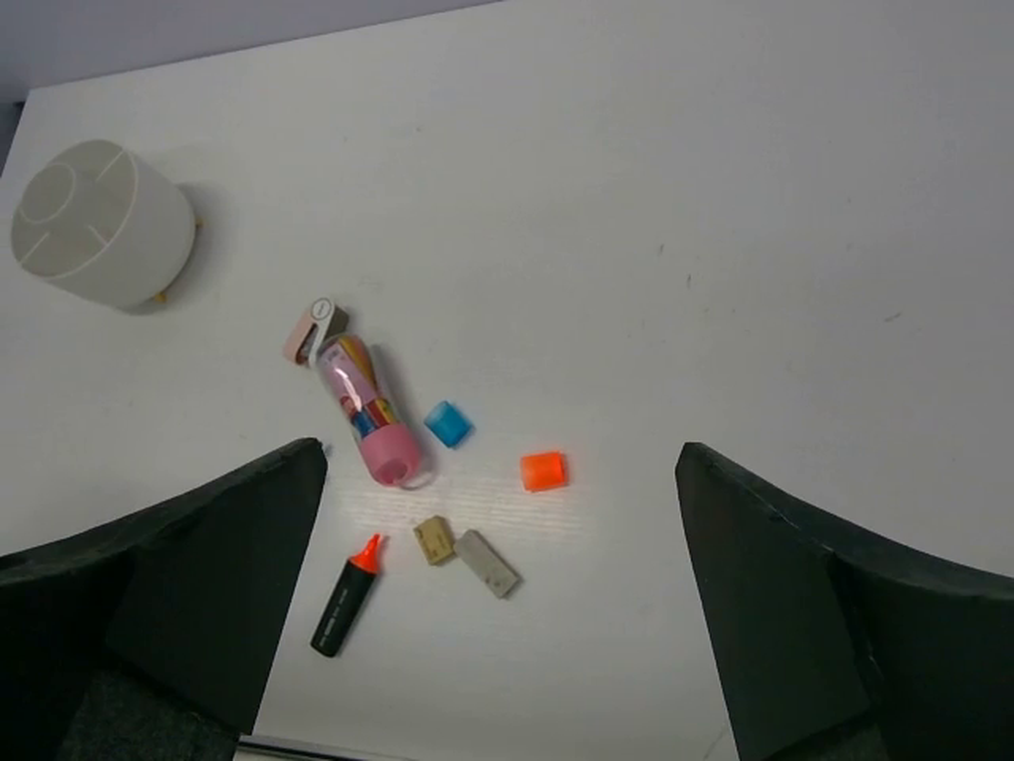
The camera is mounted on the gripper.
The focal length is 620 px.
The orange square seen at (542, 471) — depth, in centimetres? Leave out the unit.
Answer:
47.4
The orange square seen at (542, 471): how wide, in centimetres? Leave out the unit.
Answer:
3.4
